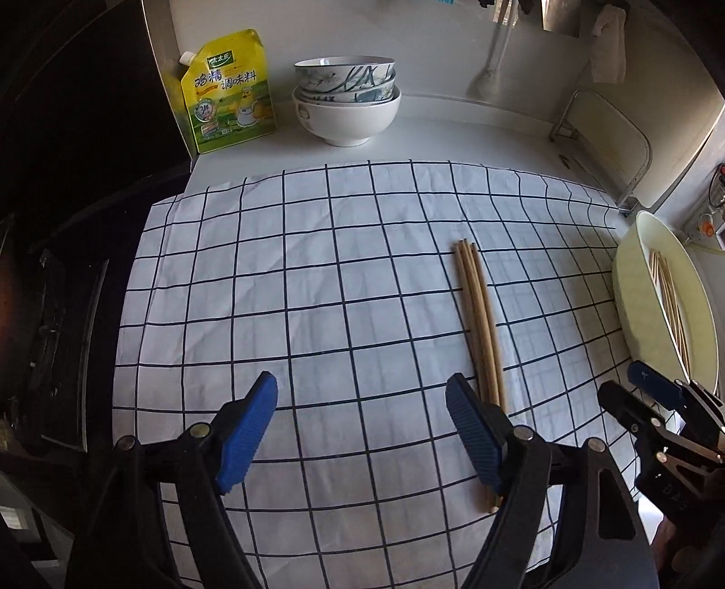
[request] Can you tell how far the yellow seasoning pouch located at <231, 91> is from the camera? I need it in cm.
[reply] The yellow seasoning pouch located at <231, 91> sits 27.1 centimetres from the camera.
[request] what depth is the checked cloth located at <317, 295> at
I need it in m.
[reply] The depth of the checked cloth located at <317, 295> is 0.227 metres.
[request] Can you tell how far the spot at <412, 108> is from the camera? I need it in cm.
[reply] Measured from the camera, the spot at <412, 108> is 36.7 centimetres away.
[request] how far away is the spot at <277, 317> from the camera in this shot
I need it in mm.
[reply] The distance from the camera to the spot at <277, 317> is 217 millimetres.
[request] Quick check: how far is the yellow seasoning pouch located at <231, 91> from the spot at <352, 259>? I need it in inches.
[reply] From the yellow seasoning pouch located at <231, 91> to the spot at <352, 259> it is 12.3 inches.
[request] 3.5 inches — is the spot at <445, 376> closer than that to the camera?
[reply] No.
